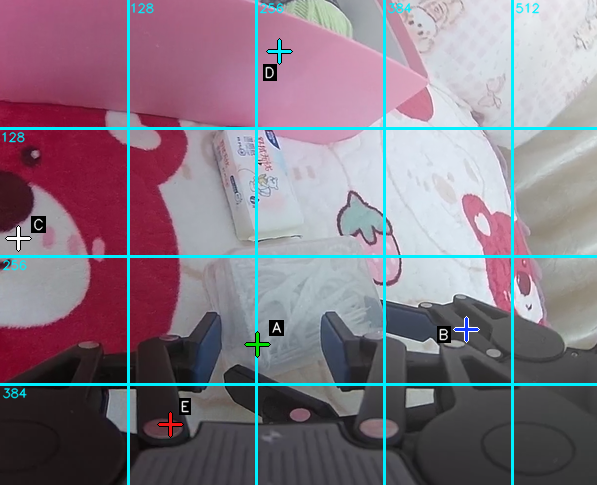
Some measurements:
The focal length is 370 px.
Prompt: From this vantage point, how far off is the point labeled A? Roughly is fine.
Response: About 15 centimeters

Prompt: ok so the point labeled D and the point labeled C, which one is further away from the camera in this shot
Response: The point labeled D

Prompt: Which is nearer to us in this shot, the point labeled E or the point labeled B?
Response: The point labeled E

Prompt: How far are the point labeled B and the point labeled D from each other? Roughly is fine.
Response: About 18 centimeters

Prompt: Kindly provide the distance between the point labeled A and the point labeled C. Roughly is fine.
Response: About 14 centimeters

